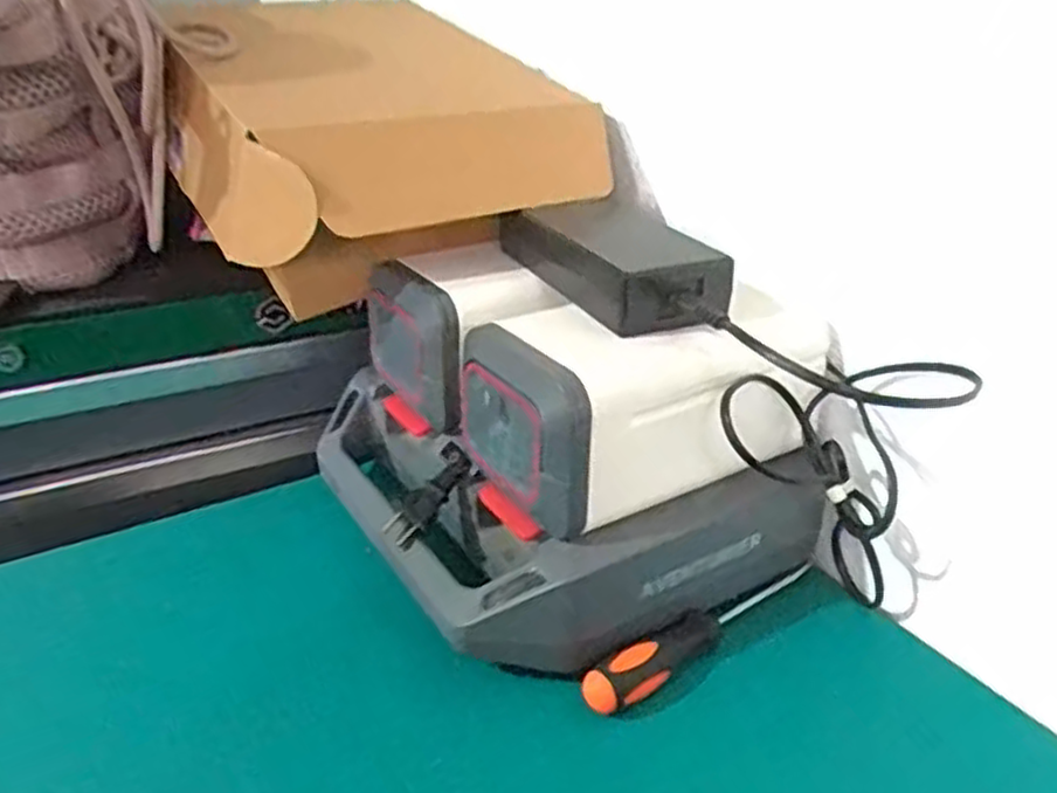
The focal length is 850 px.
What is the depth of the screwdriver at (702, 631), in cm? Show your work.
Opposite edges: (589, 709), (807, 564)
Real size across the line of sight ≈ 14.7 cm
Apparent size = √((807 − 589)² + (709 − 564)²) = 262 px
Depth = focal length × real size ÷ apparent size = 850 × 14.7 ÷ 262 = 47.7 cm
